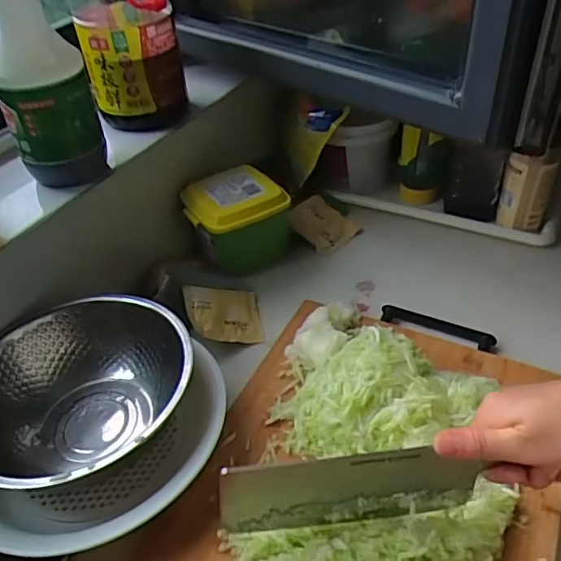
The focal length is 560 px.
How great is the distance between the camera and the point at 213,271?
706 mm

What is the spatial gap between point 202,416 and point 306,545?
0.469 ft

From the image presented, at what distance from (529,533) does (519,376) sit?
169 mm

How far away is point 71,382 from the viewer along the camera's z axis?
0.565m

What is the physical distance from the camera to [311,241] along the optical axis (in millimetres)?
757

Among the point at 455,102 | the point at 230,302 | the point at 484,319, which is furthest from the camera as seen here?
the point at 484,319

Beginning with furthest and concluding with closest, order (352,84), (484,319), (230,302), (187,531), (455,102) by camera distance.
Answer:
(484,319) → (230,302) → (352,84) → (455,102) → (187,531)

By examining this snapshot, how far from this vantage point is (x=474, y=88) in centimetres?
50.4

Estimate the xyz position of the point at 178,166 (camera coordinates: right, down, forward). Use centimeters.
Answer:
(-12.9, -14.5, 70.3)

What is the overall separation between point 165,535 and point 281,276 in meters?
0.362

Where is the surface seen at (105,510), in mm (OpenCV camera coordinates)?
(-146, 192, 463)

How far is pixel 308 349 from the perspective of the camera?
556mm

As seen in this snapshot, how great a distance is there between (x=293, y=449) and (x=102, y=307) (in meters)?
0.236

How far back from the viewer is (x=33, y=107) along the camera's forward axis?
53.0cm

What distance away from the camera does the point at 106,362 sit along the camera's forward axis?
56.7 centimetres

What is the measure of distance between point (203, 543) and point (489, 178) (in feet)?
1.859

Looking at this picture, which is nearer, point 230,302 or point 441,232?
point 230,302

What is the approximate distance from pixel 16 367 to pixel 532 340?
59.6 centimetres

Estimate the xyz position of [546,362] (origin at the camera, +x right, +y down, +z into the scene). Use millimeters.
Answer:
(334, 102, 696)

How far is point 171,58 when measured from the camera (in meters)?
0.664

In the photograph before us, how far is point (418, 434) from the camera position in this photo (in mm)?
457

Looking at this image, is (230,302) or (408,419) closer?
(408,419)
